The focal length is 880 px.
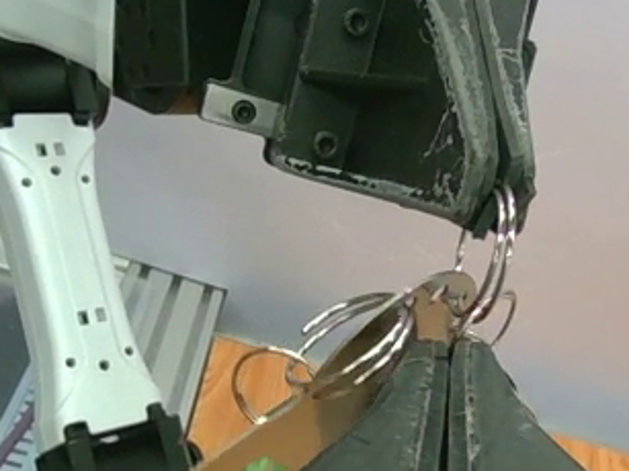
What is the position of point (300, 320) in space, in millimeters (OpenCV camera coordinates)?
(-11, 83, 866)

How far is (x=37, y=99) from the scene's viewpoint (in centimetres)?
55.1

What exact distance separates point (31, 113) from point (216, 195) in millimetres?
261

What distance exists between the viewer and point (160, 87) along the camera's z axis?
350 millimetres

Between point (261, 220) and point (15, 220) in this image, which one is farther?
point (261, 220)

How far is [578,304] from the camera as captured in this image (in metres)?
0.814

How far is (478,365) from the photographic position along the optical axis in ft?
0.421

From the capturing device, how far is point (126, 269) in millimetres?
837

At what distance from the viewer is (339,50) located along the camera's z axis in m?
0.210

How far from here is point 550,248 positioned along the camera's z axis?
78.3cm

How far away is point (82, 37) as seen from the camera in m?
0.436

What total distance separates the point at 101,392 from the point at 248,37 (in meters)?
0.340

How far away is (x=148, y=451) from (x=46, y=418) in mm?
59

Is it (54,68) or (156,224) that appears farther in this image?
(156,224)

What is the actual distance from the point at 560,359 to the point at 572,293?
0.276 ft

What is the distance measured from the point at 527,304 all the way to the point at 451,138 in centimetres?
68.7

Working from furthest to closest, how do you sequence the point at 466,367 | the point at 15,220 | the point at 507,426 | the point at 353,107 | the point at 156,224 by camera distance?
the point at 156,224 → the point at 15,220 → the point at 353,107 → the point at 466,367 → the point at 507,426

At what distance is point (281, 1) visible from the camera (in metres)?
0.224

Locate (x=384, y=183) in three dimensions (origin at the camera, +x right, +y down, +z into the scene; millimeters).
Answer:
(16, -11, 193)

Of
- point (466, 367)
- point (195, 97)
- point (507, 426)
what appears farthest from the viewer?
point (195, 97)

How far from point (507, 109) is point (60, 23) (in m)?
0.347

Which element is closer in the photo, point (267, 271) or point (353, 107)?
point (353, 107)

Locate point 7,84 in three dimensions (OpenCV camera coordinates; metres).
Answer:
(-0.174, -0.086, 0.540)
